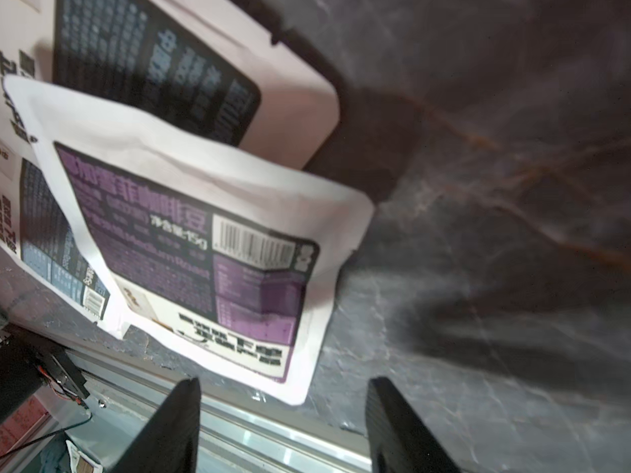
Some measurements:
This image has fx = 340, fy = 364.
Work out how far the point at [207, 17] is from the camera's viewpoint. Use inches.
2.7 in
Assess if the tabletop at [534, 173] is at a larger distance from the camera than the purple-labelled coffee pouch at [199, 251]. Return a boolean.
false
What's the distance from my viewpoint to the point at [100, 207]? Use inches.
3.8 in
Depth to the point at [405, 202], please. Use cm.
8.3 cm
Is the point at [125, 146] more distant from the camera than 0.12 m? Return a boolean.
false
